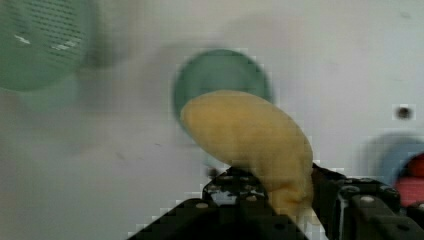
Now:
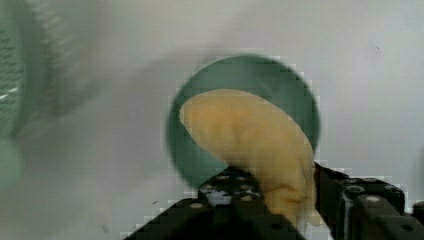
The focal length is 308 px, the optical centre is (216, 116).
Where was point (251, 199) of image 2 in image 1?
on the gripper
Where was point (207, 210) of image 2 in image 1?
on the gripper
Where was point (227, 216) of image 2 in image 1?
on the gripper
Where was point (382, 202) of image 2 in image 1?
on the gripper
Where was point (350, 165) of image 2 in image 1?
hidden
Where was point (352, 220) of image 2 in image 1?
on the gripper
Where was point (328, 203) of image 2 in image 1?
on the gripper
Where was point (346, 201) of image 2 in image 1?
on the gripper
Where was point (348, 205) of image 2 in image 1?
on the gripper
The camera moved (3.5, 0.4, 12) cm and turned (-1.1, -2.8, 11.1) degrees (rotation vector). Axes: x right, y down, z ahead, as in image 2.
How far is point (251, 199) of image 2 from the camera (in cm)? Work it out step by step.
Match in image 1: it moves with the camera, so can't triangulate
Depth: about 11.3 cm
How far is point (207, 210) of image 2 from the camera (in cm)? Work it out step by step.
Match in image 1: it moves with the camera, so can't triangulate
Depth: about 10.8 cm
